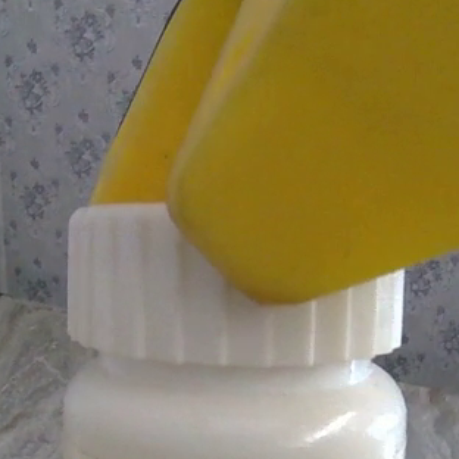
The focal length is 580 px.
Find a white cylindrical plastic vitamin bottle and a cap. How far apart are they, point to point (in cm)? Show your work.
White cylindrical plastic vitamin bottle: at (236, 425), depth ≈ 5.9 cm
Cap: at (147, 300), depth ≈ 5.9 cm
Gap in the image plane ≈ 1.6 cm
Depth gap = 5.9 − 5.9 = 0.0 cm
Straight-line distance = √(gap in the image plane² + depth gap²) = √(1.6² + 0.0²) = 1.6 cm
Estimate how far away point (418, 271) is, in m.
0.645
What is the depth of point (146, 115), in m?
0.096
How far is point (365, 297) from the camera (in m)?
0.062
